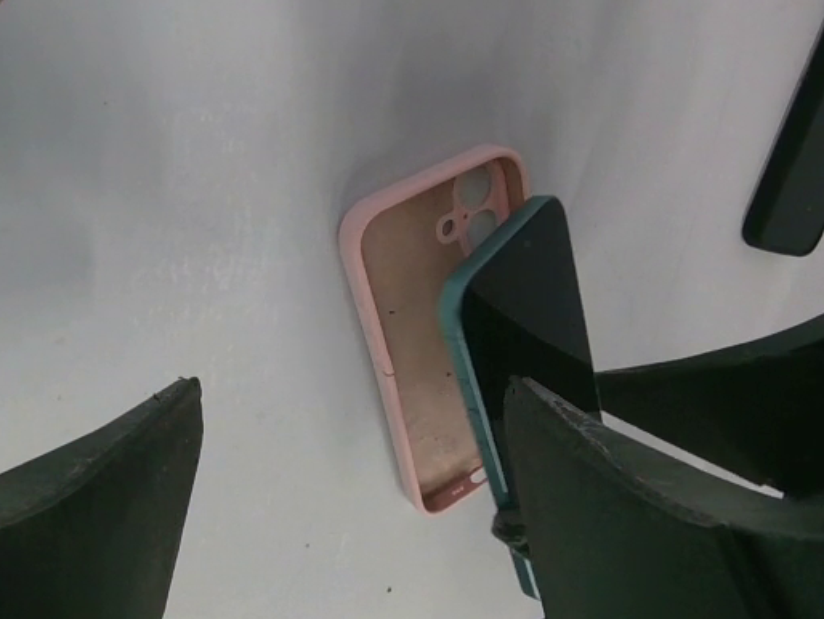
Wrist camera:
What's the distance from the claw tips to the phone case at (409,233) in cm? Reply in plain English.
Distance from the claw tips to the phone case at (409,233) is estimated at 8.0 cm.
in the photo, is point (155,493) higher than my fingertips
No.
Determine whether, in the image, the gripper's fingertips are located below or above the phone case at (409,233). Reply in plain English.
In the image, the gripper's fingertips are below the phone case at (409,233).
